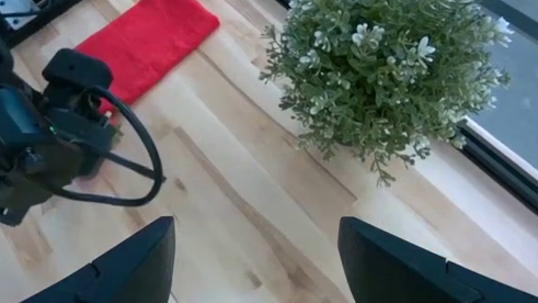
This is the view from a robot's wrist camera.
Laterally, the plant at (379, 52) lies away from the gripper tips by 10 cm to the right.
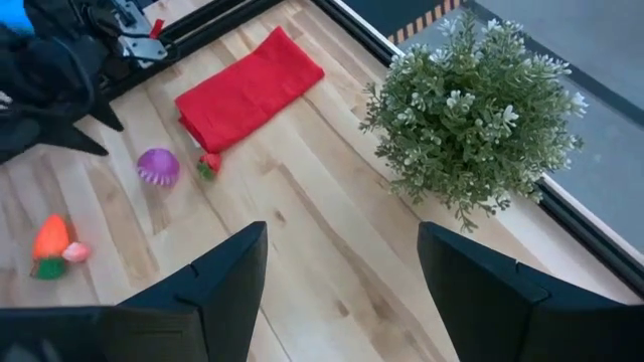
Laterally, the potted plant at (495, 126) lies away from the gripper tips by 13 cm to the right.
